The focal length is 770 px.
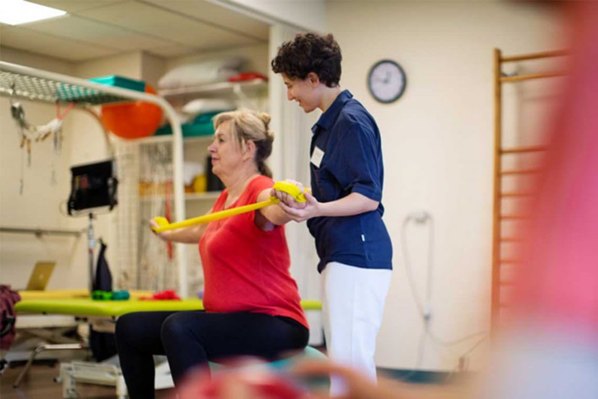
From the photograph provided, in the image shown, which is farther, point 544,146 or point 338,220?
point 338,220

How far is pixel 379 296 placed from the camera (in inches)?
80.3

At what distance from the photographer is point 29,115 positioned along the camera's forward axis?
3957mm

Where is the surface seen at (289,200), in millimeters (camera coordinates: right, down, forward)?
(-22, 3, 1855)

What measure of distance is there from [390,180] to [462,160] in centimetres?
53

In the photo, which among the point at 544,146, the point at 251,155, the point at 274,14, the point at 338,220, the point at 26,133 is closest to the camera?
the point at 544,146

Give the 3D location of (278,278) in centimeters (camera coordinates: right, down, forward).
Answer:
(-6, 24, 232)

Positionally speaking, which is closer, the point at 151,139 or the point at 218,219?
the point at 218,219

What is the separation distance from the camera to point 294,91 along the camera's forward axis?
2.20 meters

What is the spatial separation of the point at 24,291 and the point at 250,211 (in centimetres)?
252

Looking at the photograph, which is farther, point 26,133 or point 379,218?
point 26,133

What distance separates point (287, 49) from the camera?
7.11 feet

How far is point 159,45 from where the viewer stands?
18.1ft

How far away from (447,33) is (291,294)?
3.23m

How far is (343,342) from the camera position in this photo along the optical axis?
6.57 ft

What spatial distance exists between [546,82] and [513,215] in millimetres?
83

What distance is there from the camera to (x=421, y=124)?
5141 mm

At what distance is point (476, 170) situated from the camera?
4.91 m

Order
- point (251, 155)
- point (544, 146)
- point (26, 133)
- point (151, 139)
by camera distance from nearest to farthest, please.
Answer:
point (544, 146) → point (251, 155) → point (26, 133) → point (151, 139)

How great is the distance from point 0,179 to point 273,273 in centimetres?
201

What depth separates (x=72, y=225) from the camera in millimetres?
5051

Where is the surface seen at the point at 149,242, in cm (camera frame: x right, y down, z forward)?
(-116, 33, 593)

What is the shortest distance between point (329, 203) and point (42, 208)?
290 centimetres
